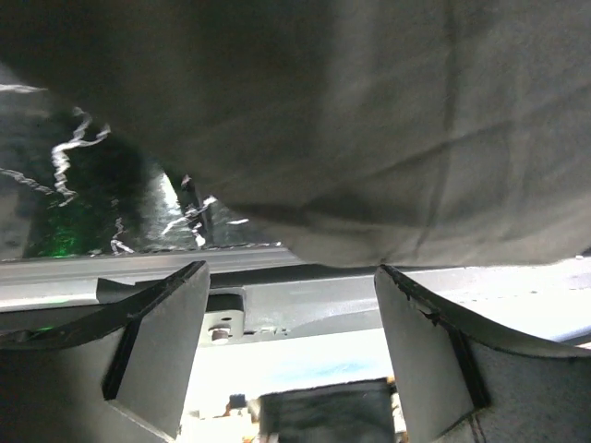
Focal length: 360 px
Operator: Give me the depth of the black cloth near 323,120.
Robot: about 9.9 centimeters
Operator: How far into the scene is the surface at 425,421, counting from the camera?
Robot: about 8.7 centimeters
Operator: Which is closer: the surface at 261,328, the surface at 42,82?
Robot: the surface at 42,82
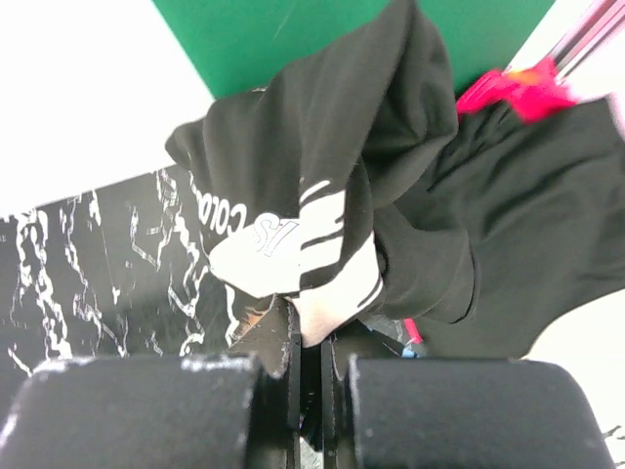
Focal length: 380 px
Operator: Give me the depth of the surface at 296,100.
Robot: about 13.5 centimeters
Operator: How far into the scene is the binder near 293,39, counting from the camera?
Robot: about 21.5 centimeters
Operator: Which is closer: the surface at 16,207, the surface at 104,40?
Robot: the surface at 104,40
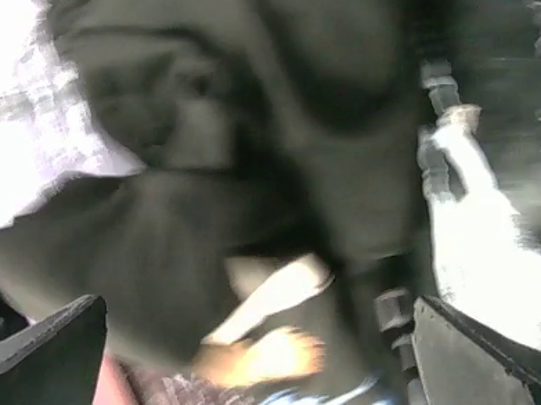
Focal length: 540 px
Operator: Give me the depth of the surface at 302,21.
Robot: about 18.1 centimeters
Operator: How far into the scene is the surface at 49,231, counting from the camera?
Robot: about 23.7 centimeters
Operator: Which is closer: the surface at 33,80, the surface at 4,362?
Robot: the surface at 4,362
